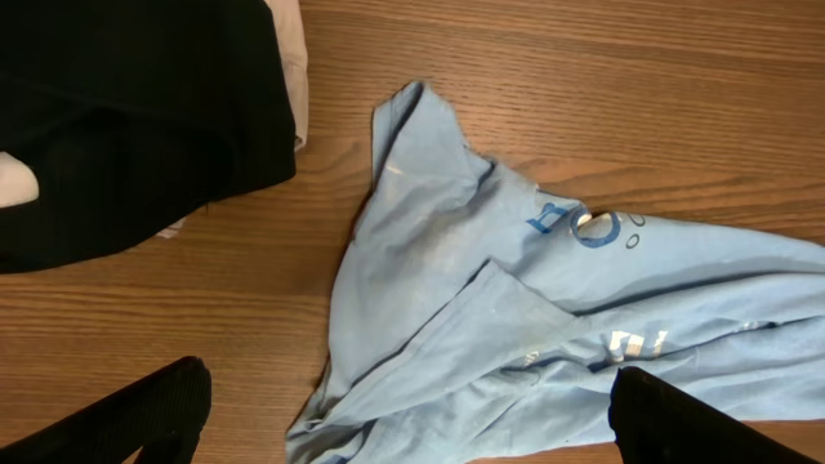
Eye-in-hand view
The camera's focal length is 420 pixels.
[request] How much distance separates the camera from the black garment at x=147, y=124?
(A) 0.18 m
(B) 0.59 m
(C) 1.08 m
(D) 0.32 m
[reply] A
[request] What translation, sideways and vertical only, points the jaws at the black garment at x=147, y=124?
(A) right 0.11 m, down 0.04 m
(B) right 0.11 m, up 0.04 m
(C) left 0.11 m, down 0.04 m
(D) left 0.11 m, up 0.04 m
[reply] D
